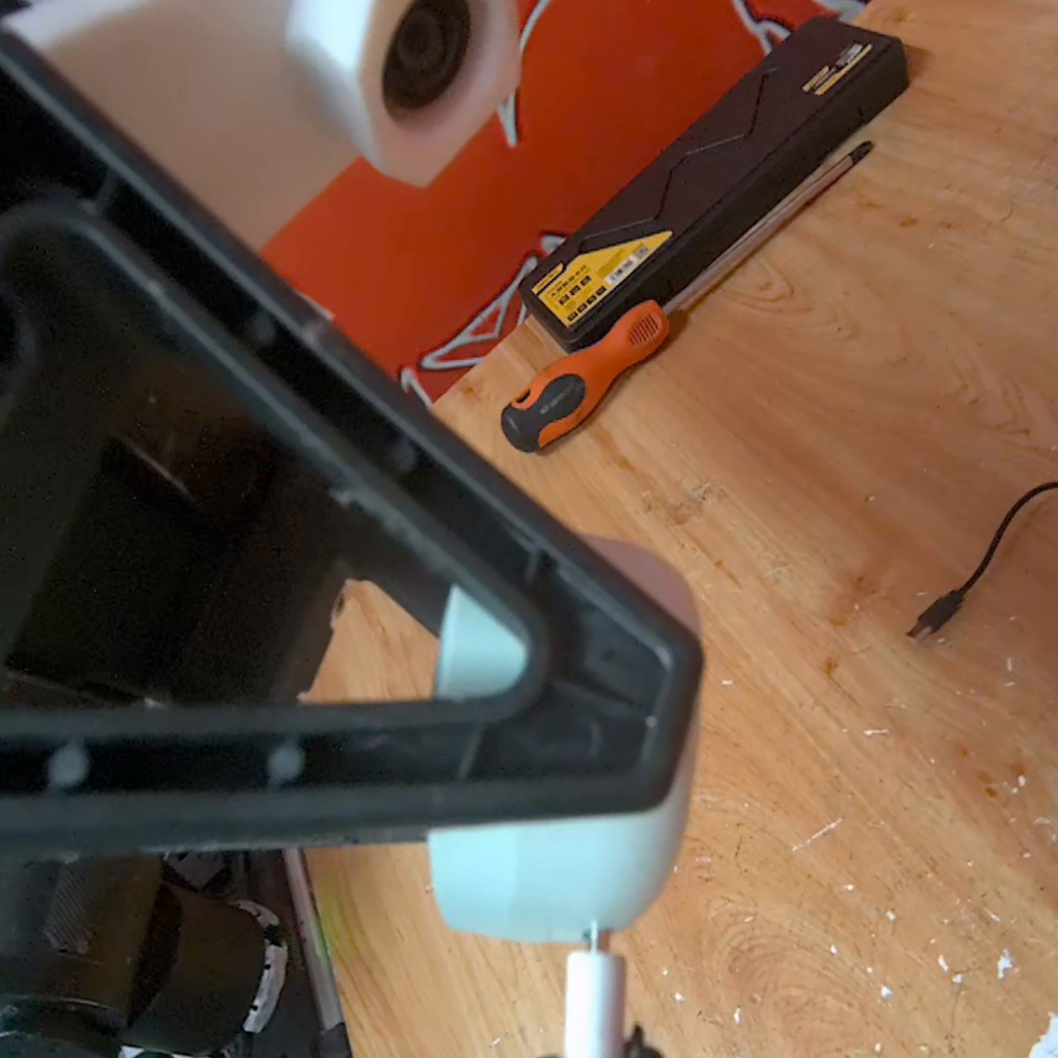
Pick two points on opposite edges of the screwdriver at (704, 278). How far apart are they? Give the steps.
Actual span ≈ 26.7 cm
Edge pixels: (509, 442), (870, 140)
Span in pixels = √((870 − 509)² + (442 − 140)²) = 471 px
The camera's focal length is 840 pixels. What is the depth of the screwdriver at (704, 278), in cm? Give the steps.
Distance from the camera = focal length × actual span ÷ span in pixels = 840 × 26.7 ÷ 471 = 47.6 cm
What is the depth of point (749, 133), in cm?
50.9
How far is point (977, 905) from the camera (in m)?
0.277
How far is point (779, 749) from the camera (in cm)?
33.6
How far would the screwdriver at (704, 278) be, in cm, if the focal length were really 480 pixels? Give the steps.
Distance from the camera = focal length × actual span ÷ span in pixels = 480 × 26.7 ÷ 471 = 27.2 cm
